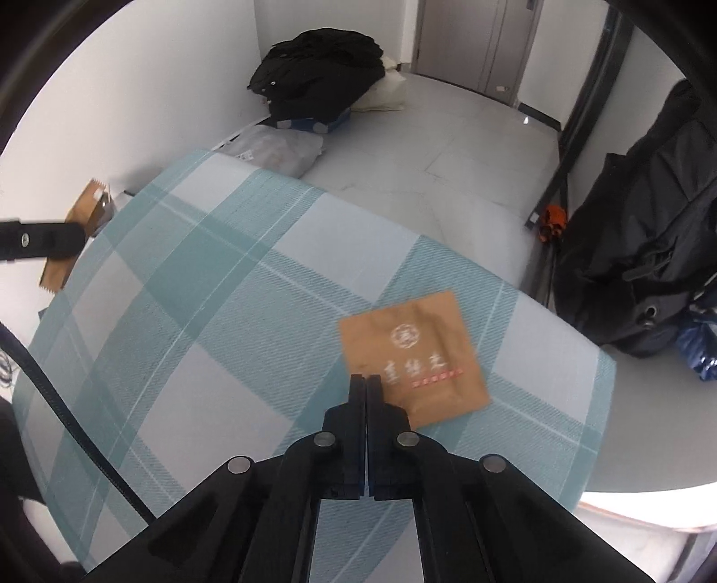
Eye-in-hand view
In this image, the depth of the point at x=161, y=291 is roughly 0.150 m.
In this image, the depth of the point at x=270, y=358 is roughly 0.135 m.
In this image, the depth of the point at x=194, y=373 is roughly 0.129 m.
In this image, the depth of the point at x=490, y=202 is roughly 0.829 m.
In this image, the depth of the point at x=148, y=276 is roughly 0.155 m.
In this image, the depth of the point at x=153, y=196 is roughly 0.194 m.
